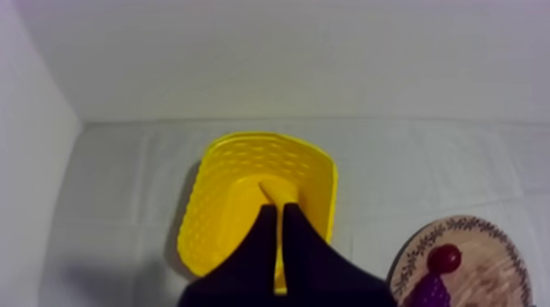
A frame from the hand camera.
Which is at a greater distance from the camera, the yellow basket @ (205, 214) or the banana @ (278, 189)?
I think the banana.
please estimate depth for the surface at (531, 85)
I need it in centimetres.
54.8 cm or so.
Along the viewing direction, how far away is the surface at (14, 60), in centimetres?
Somewhere near 37.7 cm.
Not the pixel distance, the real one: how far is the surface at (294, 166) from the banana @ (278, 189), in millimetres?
Roughly 55 mm in a straight line.
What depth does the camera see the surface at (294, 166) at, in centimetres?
I'd say 50.6 cm.
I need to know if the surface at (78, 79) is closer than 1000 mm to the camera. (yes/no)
yes
